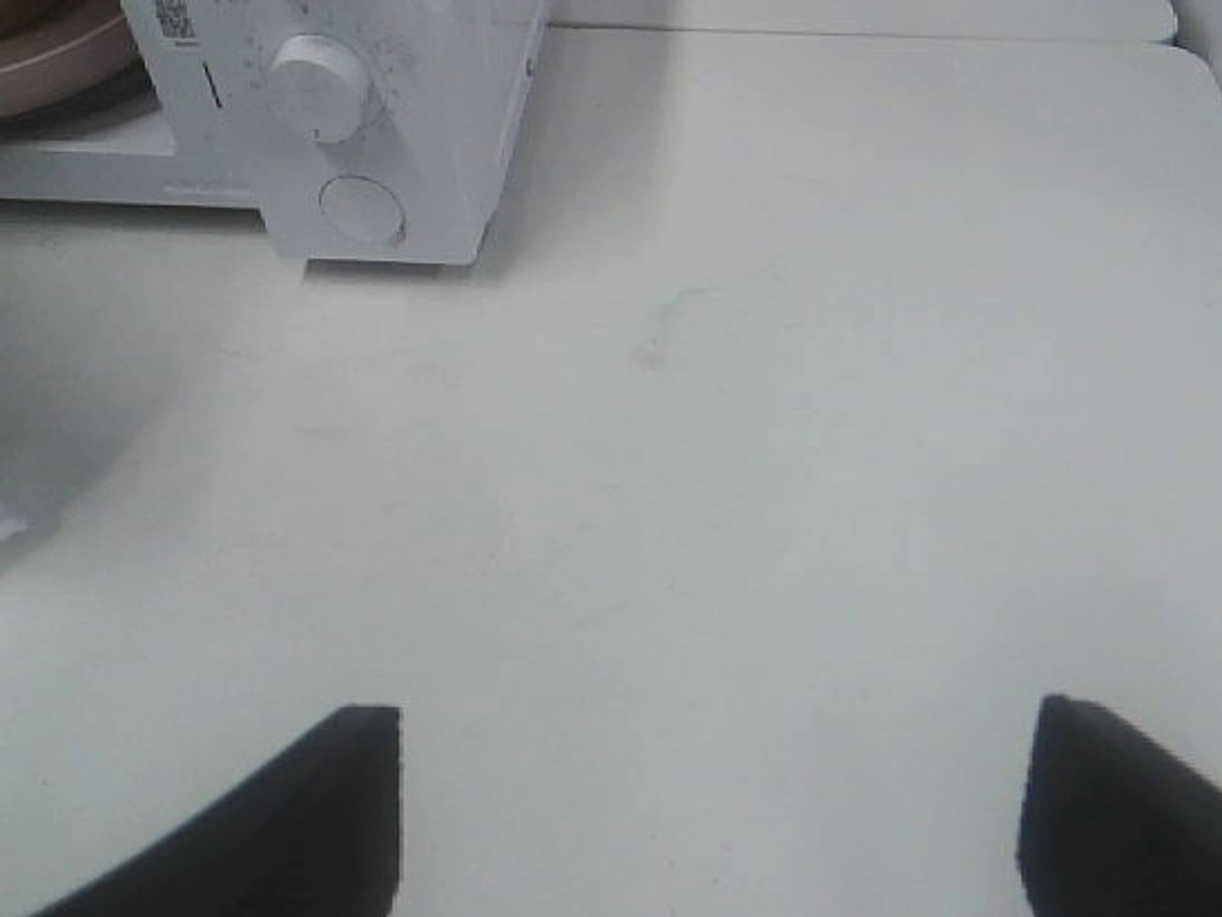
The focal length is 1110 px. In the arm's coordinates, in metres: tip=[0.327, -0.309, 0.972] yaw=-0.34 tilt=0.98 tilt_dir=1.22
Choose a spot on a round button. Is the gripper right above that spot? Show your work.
Round button: pixel (319, 83)
Going straight down, the gripper lands: below the image
Gap right in the image ~ -0.141 m
Gap up in the image ~ 0.331 m
Image right, in the arm's axes = (cos(yaw), sin(yaw)) = (cos(-0.34), sin(-0.34)) = (0.943, -0.333)
Image up, in the arm's axes = (-sin(yaw), cos(yaw)) = (0.333, 0.943)
Move = gap right * image right + gap up * image up = -0.141 * (0.943, -0.333) + 0.331 * (0.333, 0.943) = (-0.023, 0.359) m
Goal = tip + move = (0.327, -0.309) + (-0.023, 0.359) = (0.304, 0.050) m
Length of the move = sqrt((-0.023)**2 + 0.359**2) = 0.360 m
Lined up (within 0.02 m)? 0.360 >= 0.02, so no
